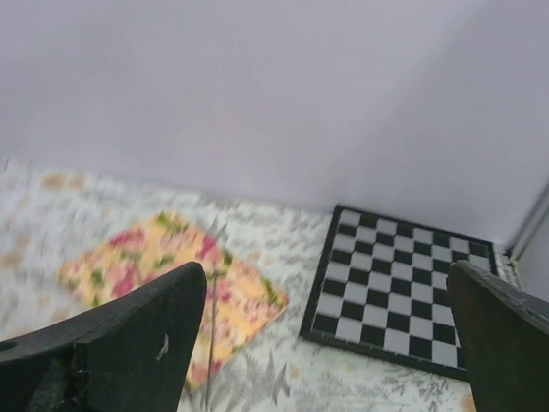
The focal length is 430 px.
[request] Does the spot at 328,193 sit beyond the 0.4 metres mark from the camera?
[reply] yes
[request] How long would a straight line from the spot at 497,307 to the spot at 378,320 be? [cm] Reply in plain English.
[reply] The distance from the spot at 497,307 to the spot at 378,320 is 55.4 centimetres.
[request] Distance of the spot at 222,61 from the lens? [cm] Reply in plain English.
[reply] From where the picture was taken, the spot at 222,61 is about 68.8 centimetres away.
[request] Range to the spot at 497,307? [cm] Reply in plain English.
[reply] From the lens, the spot at 497,307 is about 9.8 centimetres away.
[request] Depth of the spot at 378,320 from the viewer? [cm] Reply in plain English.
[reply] Seen from the camera, the spot at 378,320 lies at a depth of 62.3 centimetres.
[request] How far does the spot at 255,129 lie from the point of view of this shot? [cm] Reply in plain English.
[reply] From where the picture was taken, the spot at 255,129 is about 75.4 centimetres away.
